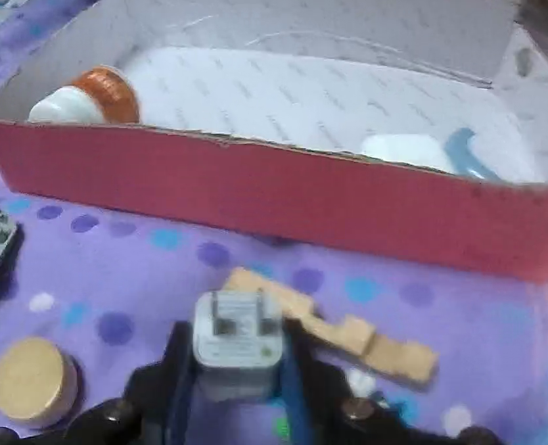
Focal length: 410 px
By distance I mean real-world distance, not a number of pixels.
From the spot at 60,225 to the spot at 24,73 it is 92 mm.
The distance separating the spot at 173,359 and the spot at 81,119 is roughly 115 mm.
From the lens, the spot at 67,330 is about 131 mm away.
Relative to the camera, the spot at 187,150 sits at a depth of 132 mm.
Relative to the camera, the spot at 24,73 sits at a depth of 180 mm.
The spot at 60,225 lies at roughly 165 mm from the camera.
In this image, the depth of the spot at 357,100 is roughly 234 mm.
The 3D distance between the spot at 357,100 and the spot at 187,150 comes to 138 mm.
